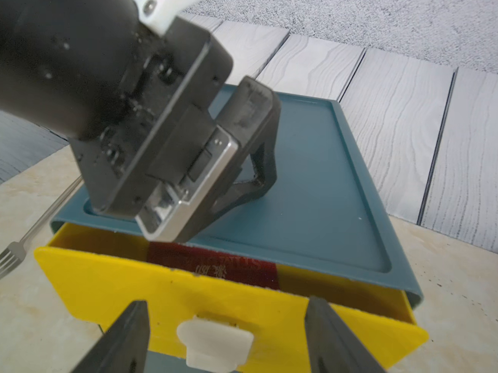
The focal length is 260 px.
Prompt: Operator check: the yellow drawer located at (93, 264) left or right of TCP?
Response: My answer: left.

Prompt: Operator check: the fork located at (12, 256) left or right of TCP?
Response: My answer: left.

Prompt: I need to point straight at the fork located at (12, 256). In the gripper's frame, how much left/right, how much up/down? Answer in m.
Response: The gripper should go 0.287 metres left and 0.169 metres down.

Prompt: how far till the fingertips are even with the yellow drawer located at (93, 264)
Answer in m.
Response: 0.026 metres or so.

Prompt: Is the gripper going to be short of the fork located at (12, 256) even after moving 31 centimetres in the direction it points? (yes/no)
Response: no

